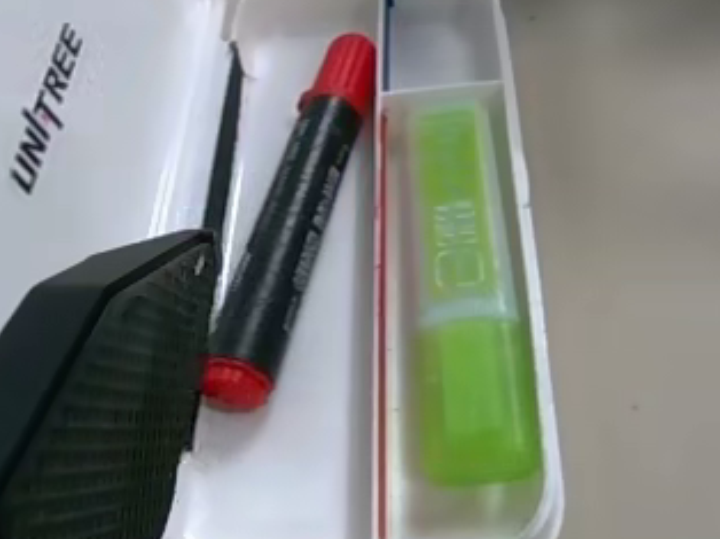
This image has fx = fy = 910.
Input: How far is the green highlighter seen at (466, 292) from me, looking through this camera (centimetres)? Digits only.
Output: 20.6
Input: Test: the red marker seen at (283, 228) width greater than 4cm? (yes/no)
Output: no
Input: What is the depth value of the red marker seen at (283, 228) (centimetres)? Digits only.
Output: 22.4
